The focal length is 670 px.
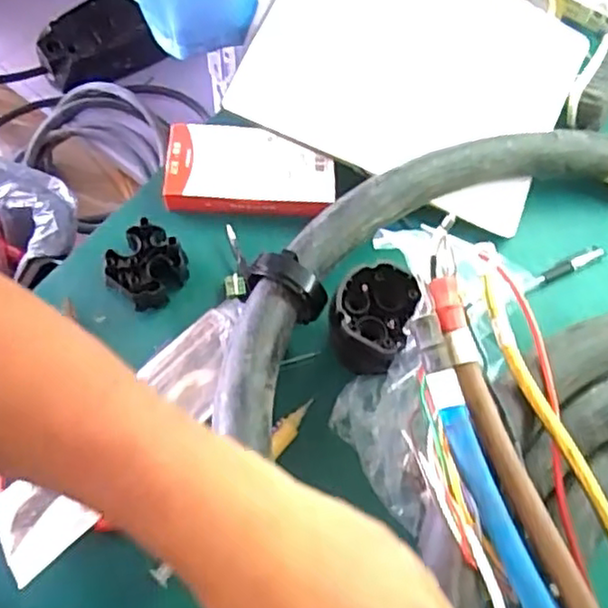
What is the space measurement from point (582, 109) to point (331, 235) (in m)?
0.288

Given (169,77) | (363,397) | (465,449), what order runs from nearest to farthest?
(465,449) < (363,397) < (169,77)

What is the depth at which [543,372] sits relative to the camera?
0.469 m

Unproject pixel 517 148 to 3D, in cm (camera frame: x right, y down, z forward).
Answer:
(18.2, -13.3, 55.9)

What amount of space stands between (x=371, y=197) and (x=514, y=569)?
27.2 centimetres

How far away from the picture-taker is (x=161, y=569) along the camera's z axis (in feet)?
1.546

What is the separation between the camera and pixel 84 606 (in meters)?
0.467

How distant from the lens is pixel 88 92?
1424mm

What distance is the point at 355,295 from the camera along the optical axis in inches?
20.17

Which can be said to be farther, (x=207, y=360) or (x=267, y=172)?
(x=267, y=172)

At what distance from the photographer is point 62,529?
44.7cm

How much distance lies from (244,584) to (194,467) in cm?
4.4

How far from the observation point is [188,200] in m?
0.568

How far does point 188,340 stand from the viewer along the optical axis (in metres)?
0.515

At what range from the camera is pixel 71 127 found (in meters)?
1.468

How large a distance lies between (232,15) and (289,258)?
0.279m

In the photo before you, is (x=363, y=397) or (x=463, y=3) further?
(x=463, y=3)

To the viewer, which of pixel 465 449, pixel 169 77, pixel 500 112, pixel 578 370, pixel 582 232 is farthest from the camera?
pixel 169 77

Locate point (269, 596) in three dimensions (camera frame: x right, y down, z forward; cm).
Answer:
(-1.3, 10.3, 25.4)

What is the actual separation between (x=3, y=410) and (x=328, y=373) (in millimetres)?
301

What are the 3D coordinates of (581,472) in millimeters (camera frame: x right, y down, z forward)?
(170, 101, 427)

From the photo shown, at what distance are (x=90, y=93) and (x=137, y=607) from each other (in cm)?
121.3

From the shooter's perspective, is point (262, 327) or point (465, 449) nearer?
point (465, 449)
